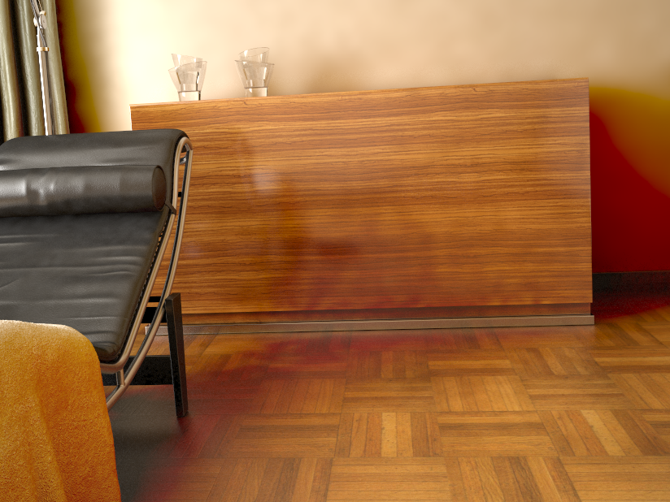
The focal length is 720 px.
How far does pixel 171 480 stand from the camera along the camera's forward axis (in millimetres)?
1676

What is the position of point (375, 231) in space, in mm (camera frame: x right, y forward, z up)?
(149, 2667, 72)

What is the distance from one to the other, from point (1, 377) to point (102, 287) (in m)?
0.72

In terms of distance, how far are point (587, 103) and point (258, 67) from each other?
3.95 feet

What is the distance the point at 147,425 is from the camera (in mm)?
1984

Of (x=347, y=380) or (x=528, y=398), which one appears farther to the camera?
(x=347, y=380)

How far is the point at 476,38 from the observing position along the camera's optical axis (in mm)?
2934

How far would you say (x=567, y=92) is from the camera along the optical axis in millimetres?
2528

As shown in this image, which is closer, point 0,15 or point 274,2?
point 0,15

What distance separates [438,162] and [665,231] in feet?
3.64

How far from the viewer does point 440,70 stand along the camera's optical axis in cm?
297

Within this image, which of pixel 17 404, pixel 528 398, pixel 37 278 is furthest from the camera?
pixel 528 398

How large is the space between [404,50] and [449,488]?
192cm

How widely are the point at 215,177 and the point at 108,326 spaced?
108 centimetres

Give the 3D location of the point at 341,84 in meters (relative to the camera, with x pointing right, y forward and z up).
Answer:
(0.03, 3.01, 0.71)

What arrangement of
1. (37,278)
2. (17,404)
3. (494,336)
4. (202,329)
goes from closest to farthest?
(17,404), (37,278), (494,336), (202,329)

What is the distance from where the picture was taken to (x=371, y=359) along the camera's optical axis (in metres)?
2.43

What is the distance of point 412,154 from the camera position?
2.61 meters

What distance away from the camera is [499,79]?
2.96 m

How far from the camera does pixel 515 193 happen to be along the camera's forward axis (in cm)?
261

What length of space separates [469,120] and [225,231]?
99cm

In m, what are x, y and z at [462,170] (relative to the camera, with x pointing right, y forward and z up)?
(0.46, 2.60, 0.29)
